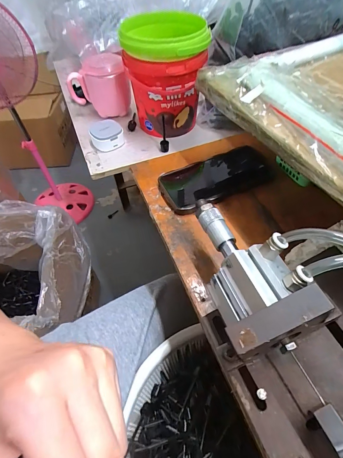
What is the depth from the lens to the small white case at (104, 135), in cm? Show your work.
Edge pixels: (89, 136), (124, 136)
Actual size across the line of sight ~ 6.1 cm
Apparent size = 124 - 89 = 35 px
Focal length ~ 270 px
Distance = focal length * actual size / apparent size = 270 * 6.1 / 35 = 47.1 cm
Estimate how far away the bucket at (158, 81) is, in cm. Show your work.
Edge pixels: (165, 11), (166, 137)
Actual size across the line of sight ~ 21.2 cm
Apparent size = sqrt((166 - 165)**2 + (137 - 11)**2) = 126 px
Distance = focal length * actual size / apparent size = 270 * 21.2 / 126 = 45.4 cm
